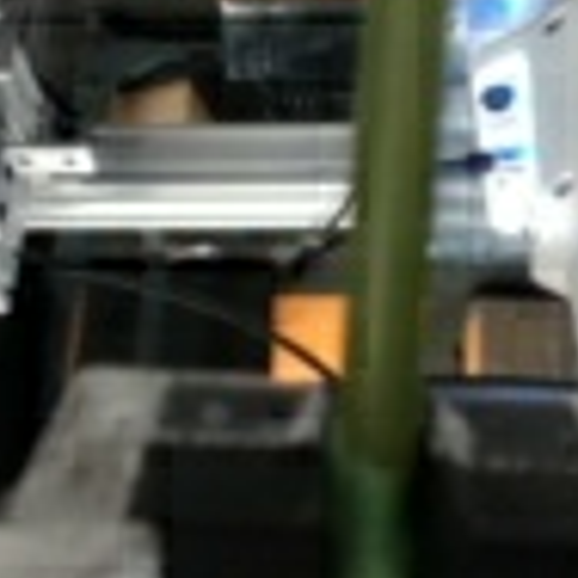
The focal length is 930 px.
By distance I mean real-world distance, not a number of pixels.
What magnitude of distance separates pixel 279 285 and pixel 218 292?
0.564 ft

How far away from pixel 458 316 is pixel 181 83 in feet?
4.00

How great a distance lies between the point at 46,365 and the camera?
1.23 metres

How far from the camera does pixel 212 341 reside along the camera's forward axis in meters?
2.17

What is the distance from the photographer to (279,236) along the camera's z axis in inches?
81.88

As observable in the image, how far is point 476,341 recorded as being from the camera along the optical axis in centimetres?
222.1

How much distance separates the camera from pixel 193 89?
4.779 ft

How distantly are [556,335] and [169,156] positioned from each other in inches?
68.38

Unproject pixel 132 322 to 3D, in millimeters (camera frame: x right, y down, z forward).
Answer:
(-364, 79, 2180)

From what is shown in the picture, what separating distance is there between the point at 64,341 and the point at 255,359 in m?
0.92

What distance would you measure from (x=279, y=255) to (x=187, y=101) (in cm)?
74.4

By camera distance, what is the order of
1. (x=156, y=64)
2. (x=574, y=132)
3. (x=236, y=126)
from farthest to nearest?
(x=156, y=64), (x=236, y=126), (x=574, y=132)

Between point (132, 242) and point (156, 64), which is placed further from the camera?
point (132, 242)

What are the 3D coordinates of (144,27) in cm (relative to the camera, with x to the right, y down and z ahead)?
(-26.2, -47.5, 174.0)

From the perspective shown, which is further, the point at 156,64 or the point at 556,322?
the point at 556,322

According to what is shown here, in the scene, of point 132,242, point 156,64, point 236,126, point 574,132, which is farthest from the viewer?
point 132,242

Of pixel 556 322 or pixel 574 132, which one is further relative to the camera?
pixel 556 322

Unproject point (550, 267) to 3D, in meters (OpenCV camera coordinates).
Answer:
(0.136, -0.011, 0.480)

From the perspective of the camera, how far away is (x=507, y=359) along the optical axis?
7.141 ft

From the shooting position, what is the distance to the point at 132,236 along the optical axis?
85.08 inches

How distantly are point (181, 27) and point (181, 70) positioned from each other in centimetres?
26.7

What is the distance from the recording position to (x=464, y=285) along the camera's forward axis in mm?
2332

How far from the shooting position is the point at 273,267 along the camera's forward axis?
7.314 feet
